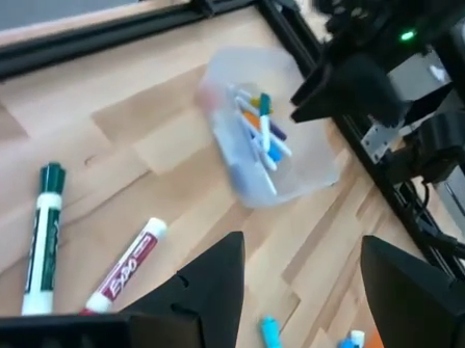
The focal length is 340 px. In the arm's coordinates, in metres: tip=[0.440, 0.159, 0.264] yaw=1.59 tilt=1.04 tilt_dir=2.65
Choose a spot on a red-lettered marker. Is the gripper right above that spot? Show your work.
Red-lettered marker: pixel (128, 267)
Spot straight below the gripper: (100, 323)
Offset right in the picture: about 0.008 m
Offset up in the picture: about 0.044 m
Picture right, in the arm's axes = (cos(yaw), sin(yaw)) = (cos(1.59), sin(1.59)) = (-0.019, 1.000)
Picture up, in the arm's axes = (-sin(yaw), cos(yaw)) = (-1.000, -0.019)
Move = offset right * picture right + offset up * picture up = 0.008 * (-0.019, 1.000) + 0.044 * (-1.000, -0.019) = (-0.044, 0.007) m
Goal = tip + move = (0.440, 0.159) + (-0.044, 0.007) = (0.396, 0.166) m
Length of the move = sqrt((-0.044)^2 + 0.007^2) = 0.045 m
Lined up (within 0.02 m)? 0.045 >= 0.02, so no
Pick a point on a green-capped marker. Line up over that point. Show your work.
Green-capped marker: pixel (42, 238)
Spot straight below the gripper: (100, 323)
Offset right in the picture: about -0.060 m
Offset up in the picture: about 0.054 m
Picture right, in the arm's axes = (cos(yaw), sin(yaw)) = (cos(1.59), sin(1.59)) = (-0.019, 1.000)
Picture up, in the arm's axes = (-sin(yaw), cos(yaw)) = (-1.000, -0.019)
Move = offset right * picture right + offset up * picture up = -0.060 * (-0.019, 1.000) + 0.054 * (-1.000, -0.019) = (-0.053, -0.061) m
Goal = tip + move = (0.440, 0.159) + (-0.053, -0.061) = (0.387, 0.098) m
Length of the move = sqrt((-0.053)^2 + (-0.061)^2) = 0.081 m
Lined up already (within 0.02 m)? 0.081 >= 0.02, so no
